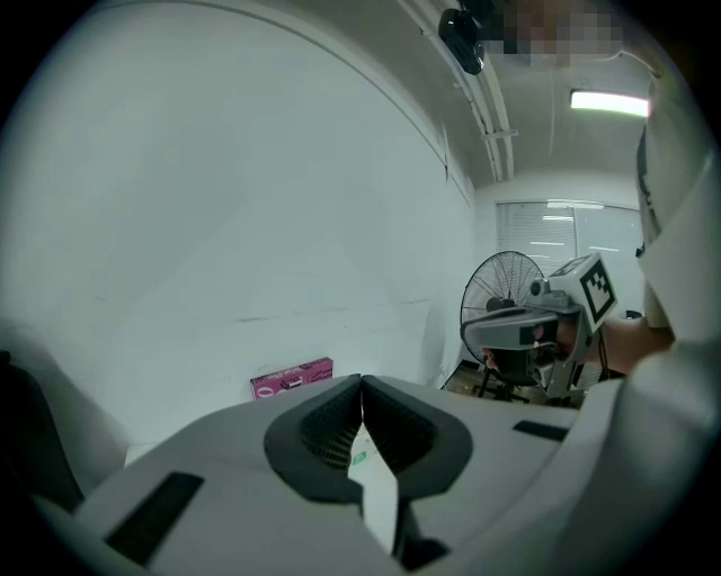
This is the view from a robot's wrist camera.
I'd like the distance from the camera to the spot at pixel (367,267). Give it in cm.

About 61.6 cm

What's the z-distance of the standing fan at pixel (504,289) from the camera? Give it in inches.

About 37.0 in

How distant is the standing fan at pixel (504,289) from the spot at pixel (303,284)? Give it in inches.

About 47.9 in

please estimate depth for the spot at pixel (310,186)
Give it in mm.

About 427 mm

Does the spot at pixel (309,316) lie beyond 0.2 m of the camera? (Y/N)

Y

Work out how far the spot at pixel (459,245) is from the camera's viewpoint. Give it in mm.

About 1440 mm

